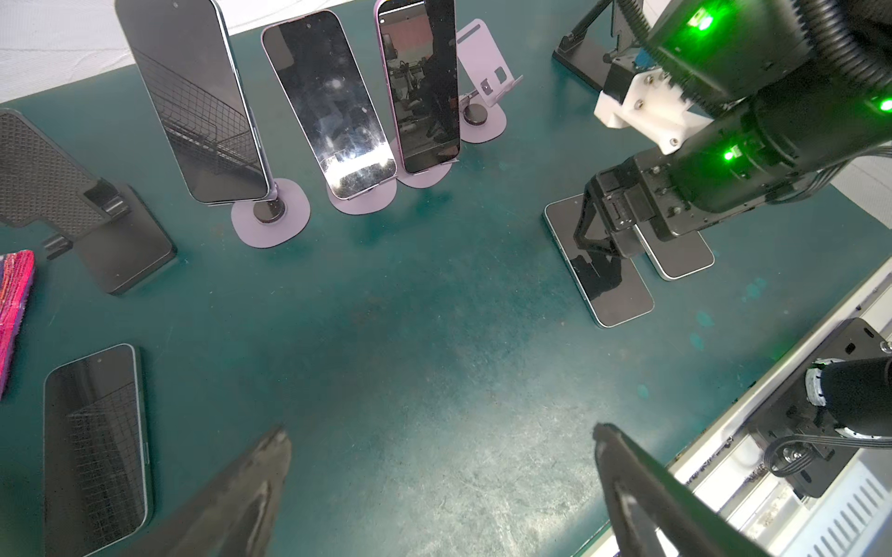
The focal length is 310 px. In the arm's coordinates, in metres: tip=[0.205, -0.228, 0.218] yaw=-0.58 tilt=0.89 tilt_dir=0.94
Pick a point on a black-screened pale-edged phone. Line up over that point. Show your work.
Black-screened pale-edged phone: pixel (416, 24)
Going straight down, the gripper lands at: (421, 429)
Error right in the image ~ -0.012 m
Error up in the image ~ 0.290 m
Image right, in the arm's axes = (cos(yaw), sin(yaw)) = (cos(-0.58), sin(-0.58)) = (0.836, -0.548)
Image up, in the arm's axes = (-sin(yaw), cos(yaw)) = (0.548, 0.836)
Move = error right * image right + error up * image up = -0.012 * (0.836, -0.548) + 0.290 * (0.548, 0.836) = (0.149, 0.249) m
Target = tip + move = (0.205, -0.228) + (0.149, 0.249) = (0.354, 0.021) m
Distance to move = sqrt(0.149**2 + 0.249**2) = 0.290 m
Lined up to begin with (within 0.02 m)? 0.290 >= 0.02, so no
